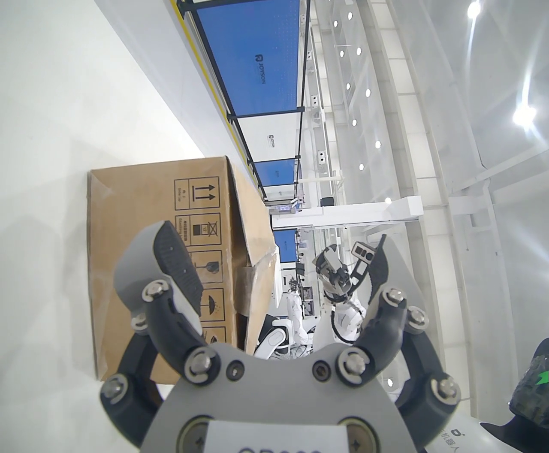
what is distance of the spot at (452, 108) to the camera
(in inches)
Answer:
Its depth is about 160.9 inches.
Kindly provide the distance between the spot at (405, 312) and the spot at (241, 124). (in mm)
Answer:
The distance is about 3478 millimeters.
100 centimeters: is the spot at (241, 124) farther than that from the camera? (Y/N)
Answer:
Y.
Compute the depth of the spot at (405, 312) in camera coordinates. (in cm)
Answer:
Looks like 7.7 centimeters.
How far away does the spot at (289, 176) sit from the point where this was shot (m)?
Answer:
About 4.738 meters from the camera.
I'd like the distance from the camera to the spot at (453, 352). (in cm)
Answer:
The depth is 442.9 centimeters.
